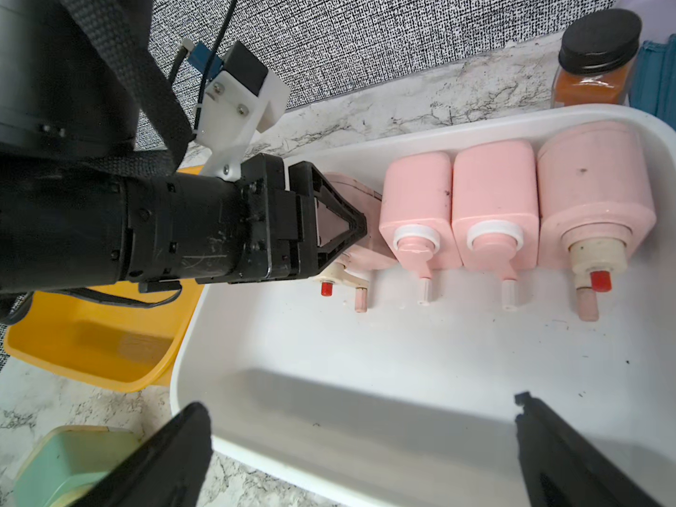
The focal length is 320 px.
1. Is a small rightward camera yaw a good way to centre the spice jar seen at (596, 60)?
Yes.
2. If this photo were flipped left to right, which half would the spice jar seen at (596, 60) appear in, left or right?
Left.
